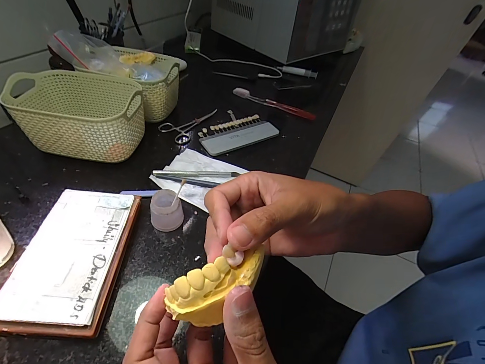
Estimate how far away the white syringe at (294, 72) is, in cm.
69.3
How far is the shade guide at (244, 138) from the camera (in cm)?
42.6
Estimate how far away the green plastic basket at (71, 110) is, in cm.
36.1
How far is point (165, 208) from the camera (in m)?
0.27
